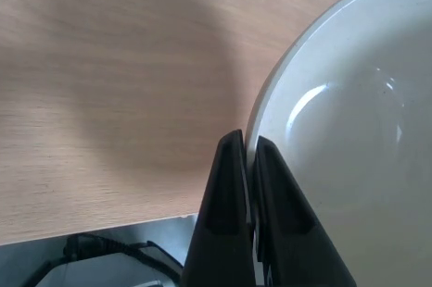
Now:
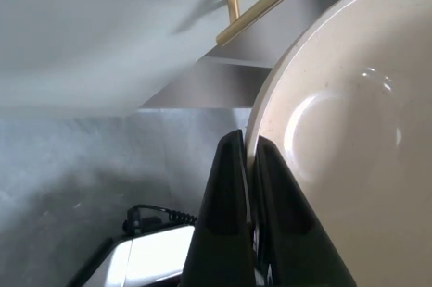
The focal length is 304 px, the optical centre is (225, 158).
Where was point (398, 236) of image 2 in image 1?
out of view
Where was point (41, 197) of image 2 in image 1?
out of view
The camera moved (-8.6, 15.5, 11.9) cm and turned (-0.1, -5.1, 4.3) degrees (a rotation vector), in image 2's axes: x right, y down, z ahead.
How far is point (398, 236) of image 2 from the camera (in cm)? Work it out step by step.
Match in image 1: out of view, so can't triangulate
Depth by eye ≈ 18.3 cm
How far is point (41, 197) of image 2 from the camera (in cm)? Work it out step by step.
Match in image 1: out of view, so can't triangulate
Depth by eye ≈ 64.1 cm
